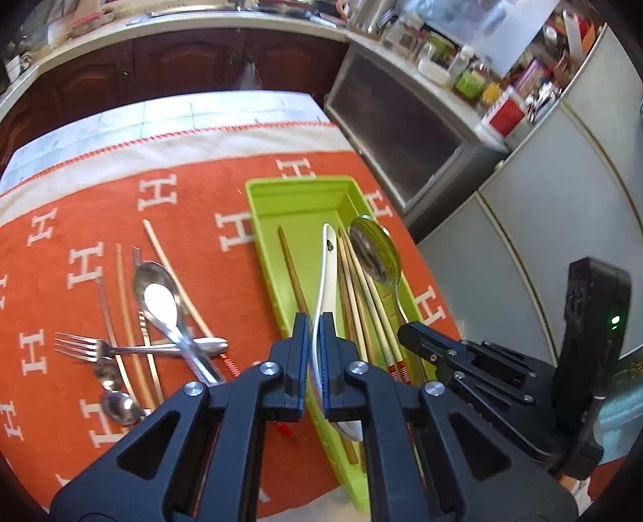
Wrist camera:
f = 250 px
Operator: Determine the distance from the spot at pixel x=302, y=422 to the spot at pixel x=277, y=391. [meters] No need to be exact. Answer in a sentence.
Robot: The spot at pixel x=302, y=422 and the spot at pixel x=277, y=391 are 0.13 m apart.
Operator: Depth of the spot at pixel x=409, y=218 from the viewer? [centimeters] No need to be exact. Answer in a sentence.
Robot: The camera sees the spot at pixel x=409, y=218 at a depth of 70 cm.
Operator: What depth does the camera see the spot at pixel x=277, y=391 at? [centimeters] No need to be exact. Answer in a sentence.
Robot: The depth of the spot at pixel x=277, y=391 is 7 cm.
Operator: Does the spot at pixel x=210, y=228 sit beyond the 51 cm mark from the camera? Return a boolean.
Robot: False
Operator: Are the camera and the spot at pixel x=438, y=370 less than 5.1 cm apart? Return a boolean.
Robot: False
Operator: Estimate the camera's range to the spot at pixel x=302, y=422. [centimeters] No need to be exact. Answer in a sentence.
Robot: The camera sees the spot at pixel x=302, y=422 at a depth of 17 cm.
